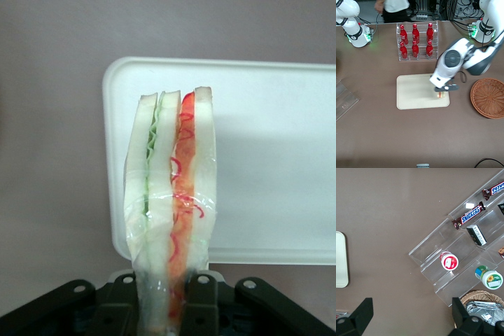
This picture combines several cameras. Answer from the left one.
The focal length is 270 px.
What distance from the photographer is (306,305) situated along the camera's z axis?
401mm

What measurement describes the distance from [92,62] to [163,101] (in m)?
0.188

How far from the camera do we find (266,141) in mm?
329

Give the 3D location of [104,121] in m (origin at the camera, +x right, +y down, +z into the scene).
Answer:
(-0.076, -0.056, 0.336)

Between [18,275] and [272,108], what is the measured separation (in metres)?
0.428

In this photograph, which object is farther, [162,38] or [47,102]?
[47,102]

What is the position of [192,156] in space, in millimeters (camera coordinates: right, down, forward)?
(13, -6, 143)

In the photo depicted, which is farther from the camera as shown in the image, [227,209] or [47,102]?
[227,209]

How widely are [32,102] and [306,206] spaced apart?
0.372m

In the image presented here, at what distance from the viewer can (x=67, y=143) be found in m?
0.349

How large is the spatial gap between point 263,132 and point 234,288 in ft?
0.815

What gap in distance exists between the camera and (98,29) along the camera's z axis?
307 mm

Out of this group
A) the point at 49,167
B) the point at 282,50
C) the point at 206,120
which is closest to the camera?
the point at 206,120

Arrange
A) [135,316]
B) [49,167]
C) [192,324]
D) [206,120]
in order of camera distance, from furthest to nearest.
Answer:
[49,167] > [206,120] > [135,316] > [192,324]

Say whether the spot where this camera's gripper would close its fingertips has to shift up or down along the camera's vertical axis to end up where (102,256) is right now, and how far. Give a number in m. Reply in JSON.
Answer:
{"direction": "down", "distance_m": 0.073}

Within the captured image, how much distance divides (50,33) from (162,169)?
26.1cm

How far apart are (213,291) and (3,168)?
349mm

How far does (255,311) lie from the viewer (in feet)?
0.322

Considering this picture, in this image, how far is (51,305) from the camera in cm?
10.3

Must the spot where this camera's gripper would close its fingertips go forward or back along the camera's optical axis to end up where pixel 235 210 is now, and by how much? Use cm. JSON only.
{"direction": "forward", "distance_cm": 19.7}

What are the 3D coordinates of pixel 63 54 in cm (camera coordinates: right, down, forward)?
(-11.8, -12.9, 31.8)

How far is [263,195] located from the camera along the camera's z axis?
35.1cm

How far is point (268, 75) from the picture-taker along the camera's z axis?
30.6 centimetres

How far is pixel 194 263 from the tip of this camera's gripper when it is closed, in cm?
4.2

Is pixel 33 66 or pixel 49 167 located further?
pixel 49 167

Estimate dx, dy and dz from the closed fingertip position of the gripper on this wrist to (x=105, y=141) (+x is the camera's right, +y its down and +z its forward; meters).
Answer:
(-0.078, -0.087, 0.181)

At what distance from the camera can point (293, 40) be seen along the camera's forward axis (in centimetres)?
29.3
